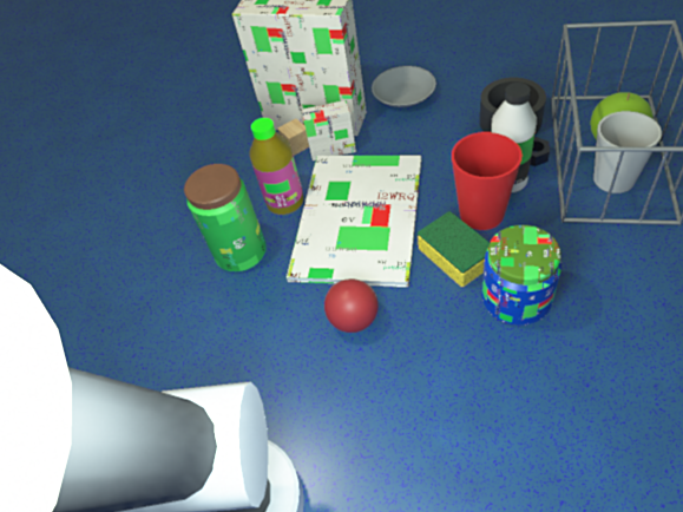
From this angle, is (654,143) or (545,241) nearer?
(545,241)

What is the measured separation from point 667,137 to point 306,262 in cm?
56.6

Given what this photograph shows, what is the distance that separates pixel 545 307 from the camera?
700 millimetres

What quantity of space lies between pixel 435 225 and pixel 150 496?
0.527 m

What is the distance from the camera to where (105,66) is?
1222mm

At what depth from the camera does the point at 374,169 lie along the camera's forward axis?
91.2cm

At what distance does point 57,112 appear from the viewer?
3.748ft

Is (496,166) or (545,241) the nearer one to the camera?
(545,241)

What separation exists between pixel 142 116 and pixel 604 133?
0.783 m

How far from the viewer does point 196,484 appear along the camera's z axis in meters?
0.433

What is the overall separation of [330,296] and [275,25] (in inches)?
16.23

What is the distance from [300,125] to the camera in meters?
0.962

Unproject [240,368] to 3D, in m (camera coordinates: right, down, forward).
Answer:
(-0.126, 0.140, 0.738)

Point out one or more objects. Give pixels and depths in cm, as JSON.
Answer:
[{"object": "cup", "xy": [623, 135], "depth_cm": 82.3}, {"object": "box", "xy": [329, 130], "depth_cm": 91.6}, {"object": "sponge", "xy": [454, 248], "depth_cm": 76.5}, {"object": "book", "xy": [358, 221], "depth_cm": 85.0}]

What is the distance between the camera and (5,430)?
0.193 meters

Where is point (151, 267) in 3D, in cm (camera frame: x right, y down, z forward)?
(-27.5, 1.6, 86.4)

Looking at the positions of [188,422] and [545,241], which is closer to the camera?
[188,422]

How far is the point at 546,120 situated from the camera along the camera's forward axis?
0.942m
